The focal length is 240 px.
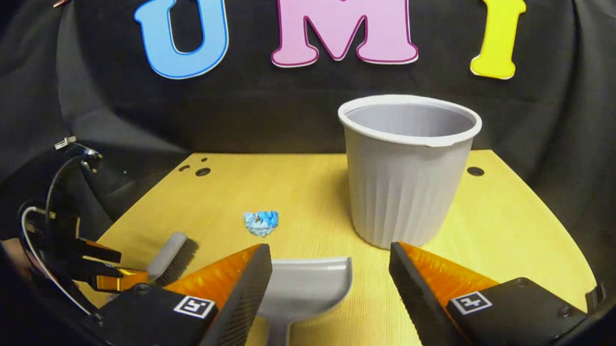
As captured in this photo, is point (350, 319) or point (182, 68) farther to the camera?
point (182, 68)

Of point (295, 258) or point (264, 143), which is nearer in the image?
point (295, 258)

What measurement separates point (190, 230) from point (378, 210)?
0.399 meters

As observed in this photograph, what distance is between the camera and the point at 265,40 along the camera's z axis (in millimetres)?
459

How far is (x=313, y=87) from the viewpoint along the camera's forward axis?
51.5cm

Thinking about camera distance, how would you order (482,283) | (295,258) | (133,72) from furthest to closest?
(133,72) > (295,258) > (482,283)

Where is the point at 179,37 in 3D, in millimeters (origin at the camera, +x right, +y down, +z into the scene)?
(-362, -396, 471)

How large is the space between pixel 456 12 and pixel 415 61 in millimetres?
174

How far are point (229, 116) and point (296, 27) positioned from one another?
328 mm

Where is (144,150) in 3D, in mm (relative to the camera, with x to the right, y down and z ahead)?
(-628, -76, 752)

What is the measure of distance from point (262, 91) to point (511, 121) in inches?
25.96

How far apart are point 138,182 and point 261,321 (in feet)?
2.486

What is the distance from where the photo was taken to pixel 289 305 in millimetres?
301

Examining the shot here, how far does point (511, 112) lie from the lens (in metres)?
0.421

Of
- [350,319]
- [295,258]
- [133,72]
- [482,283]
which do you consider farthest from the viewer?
[133,72]

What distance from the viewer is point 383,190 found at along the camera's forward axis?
0.295 meters

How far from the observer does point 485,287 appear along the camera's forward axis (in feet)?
0.244

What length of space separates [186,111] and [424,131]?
2.107 feet

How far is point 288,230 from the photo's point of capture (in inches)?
17.98

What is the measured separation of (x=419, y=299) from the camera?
0.286ft

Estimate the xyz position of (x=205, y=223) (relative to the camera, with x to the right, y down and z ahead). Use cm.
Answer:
(-22.8, 13.3, 48.7)

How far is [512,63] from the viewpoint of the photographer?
34.0 cm

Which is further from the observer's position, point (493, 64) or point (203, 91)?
point (203, 91)
